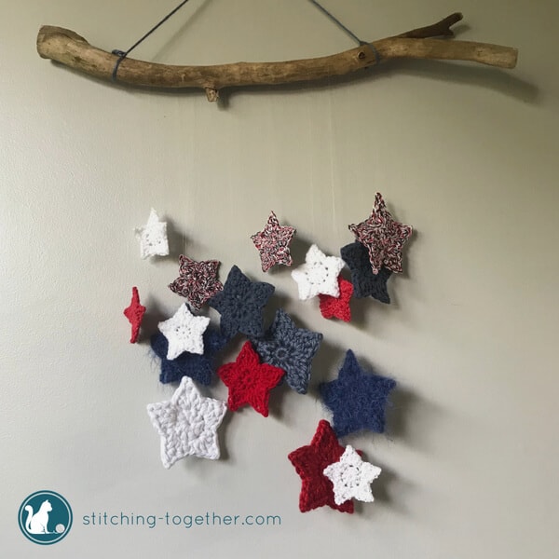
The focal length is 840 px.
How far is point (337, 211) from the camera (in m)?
0.885
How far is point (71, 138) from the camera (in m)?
0.877
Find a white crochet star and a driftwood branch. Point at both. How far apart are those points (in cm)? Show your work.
White crochet star: at (187, 424), depth ~ 85.4 cm
Driftwood branch: at (272, 73), depth ~ 86.0 cm
Gap in the image plane ~ 36.8 cm
Depth gap = 86.0 - 85.4 = 0.6 cm
Straight-line distance = sqrt(gap in the image plane**2 + depth gap**2) = sqrt(36.8**2 + 0.6**2) = 36.8 cm
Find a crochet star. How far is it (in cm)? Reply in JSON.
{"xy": [316, 468], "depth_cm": 85.3}
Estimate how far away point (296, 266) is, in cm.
87.7
